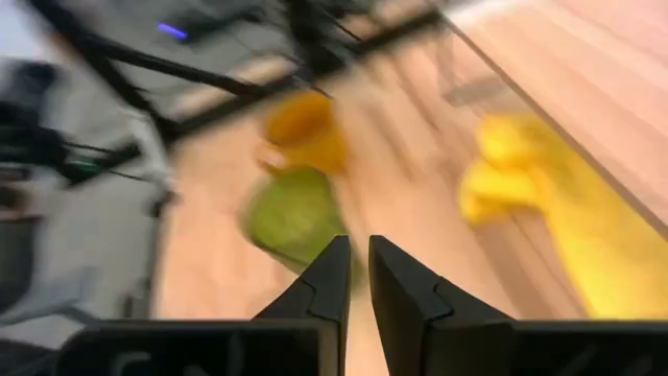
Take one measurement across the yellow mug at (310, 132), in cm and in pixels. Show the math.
True size ≈ 11.1 cm
Opposite edges: (263, 131), (342, 133)
Size in pixels = √((342 − 263)² + (133 − 131)²) = 79 px
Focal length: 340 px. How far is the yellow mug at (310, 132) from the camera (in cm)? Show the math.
Distance = focal length × true size / size in pixels = 340 × 11.1 / 79 = 47.8 cm
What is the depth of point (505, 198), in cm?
38.8
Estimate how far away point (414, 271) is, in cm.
8.0
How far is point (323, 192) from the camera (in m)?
0.302
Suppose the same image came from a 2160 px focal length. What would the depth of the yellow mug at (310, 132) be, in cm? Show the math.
Distance = focal length × true size / size in pixels = 2160 × 11.1 / 79 = 303.5 cm
